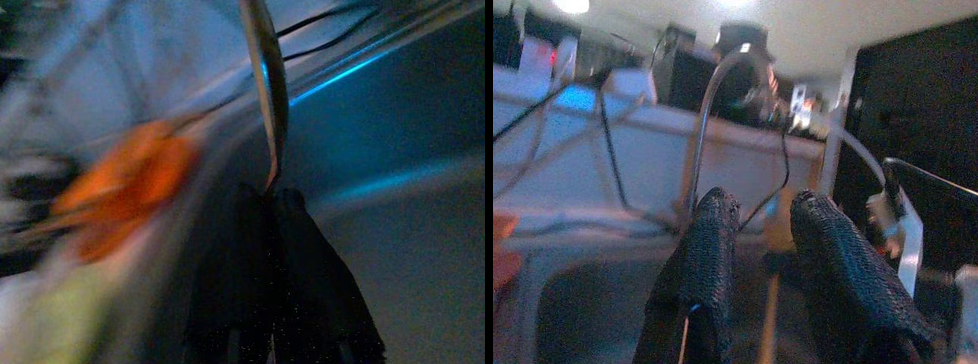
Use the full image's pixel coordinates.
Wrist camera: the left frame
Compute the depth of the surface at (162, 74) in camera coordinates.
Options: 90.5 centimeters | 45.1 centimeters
45.1 centimeters
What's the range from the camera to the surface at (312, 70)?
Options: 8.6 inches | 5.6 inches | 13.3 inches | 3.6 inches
13.3 inches
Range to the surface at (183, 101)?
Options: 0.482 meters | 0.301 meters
0.482 meters
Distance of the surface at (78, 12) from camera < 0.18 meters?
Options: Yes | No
No
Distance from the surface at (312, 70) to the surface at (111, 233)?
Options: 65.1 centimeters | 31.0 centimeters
31.0 centimeters
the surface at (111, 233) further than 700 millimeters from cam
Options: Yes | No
No
